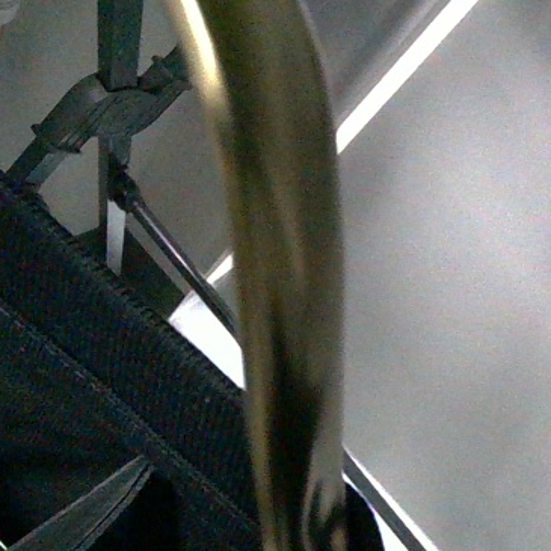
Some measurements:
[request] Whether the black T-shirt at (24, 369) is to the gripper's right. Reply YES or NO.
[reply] NO
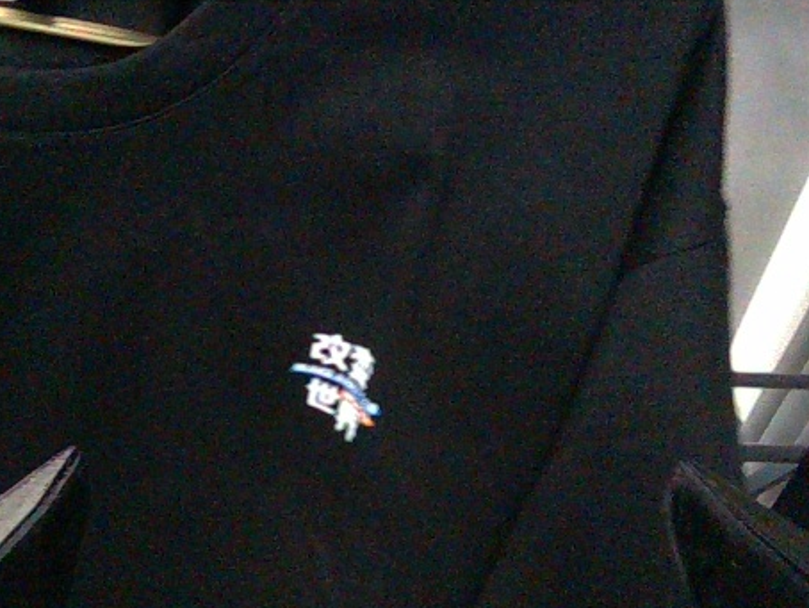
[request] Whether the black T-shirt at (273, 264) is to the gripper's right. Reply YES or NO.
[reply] NO
